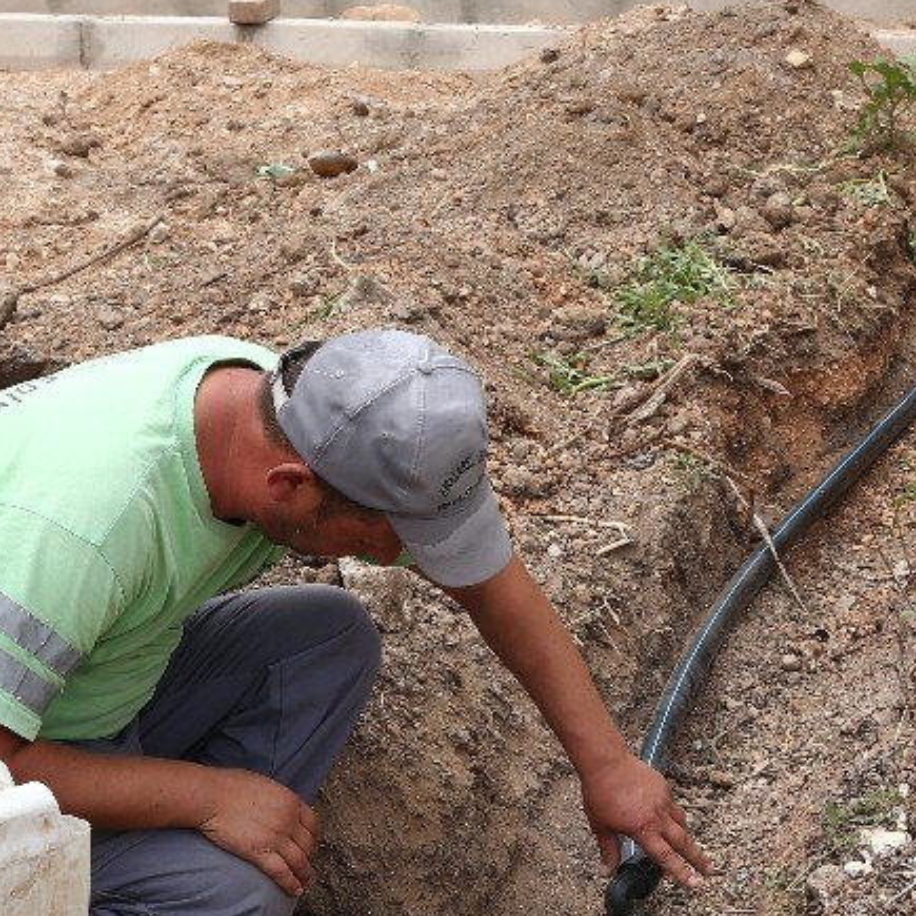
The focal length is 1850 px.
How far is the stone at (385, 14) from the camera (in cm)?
672.3
